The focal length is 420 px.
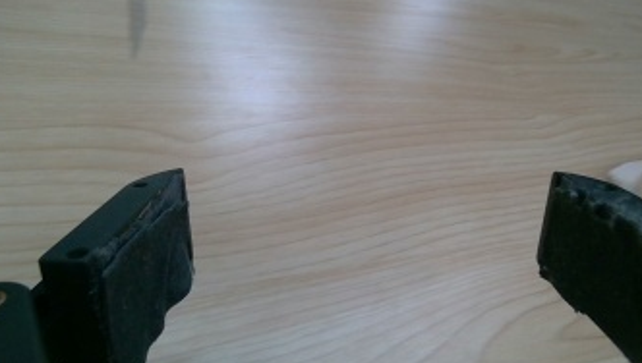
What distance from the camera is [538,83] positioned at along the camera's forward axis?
312mm

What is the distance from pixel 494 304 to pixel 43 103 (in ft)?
0.663

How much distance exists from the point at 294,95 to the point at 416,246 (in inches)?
4.14

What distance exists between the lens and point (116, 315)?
0.066 meters

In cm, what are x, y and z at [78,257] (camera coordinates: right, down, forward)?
(-3.5, 1.1, 6.1)

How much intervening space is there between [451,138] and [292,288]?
13.6 centimetres

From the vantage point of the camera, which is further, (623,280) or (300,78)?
(300,78)

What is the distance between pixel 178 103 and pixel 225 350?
0.397 ft

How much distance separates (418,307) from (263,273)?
57mm

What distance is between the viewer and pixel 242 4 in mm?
286

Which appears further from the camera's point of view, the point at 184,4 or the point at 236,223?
the point at 184,4

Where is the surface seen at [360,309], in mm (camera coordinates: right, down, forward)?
(14, 45, 145)

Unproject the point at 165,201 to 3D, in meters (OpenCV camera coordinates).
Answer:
(-0.031, 0.004, 0.083)

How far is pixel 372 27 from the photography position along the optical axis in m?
0.310

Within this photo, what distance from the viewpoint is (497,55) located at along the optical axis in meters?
0.332

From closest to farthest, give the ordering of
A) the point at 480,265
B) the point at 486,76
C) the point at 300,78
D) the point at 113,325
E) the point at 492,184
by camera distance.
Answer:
the point at 113,325 → the point at 480,265 → the point at 492,184 → the point at 300,78 → the point at 486,76

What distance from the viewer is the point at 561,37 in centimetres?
40.0

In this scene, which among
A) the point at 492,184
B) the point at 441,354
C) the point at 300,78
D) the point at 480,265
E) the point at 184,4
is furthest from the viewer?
the point at 184,4

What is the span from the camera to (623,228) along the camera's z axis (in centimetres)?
7.3

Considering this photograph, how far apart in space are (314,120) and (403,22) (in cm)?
16.5

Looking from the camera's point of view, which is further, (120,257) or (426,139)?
(426,139)

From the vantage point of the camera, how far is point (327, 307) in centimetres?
14.3

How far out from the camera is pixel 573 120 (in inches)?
11.20
